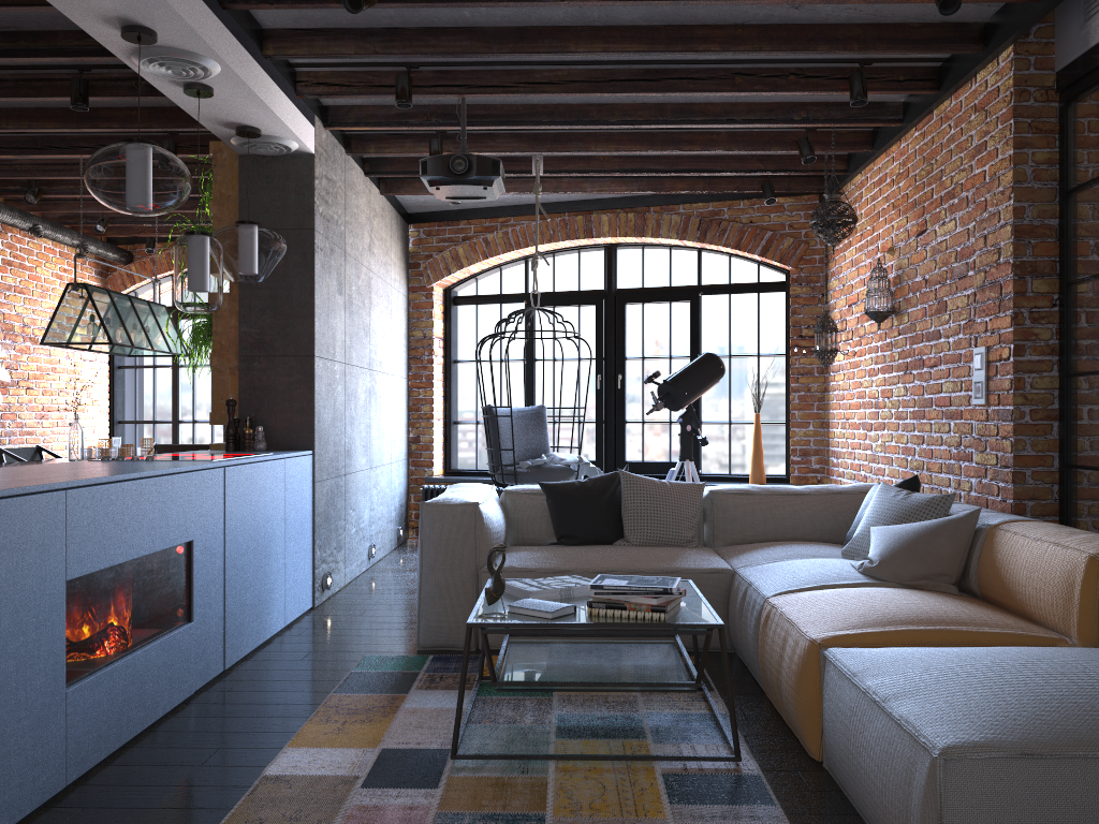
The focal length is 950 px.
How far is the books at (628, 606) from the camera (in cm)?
296.9
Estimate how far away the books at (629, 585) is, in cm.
297.3
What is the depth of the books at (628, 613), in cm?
297.0
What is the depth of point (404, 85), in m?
4.572
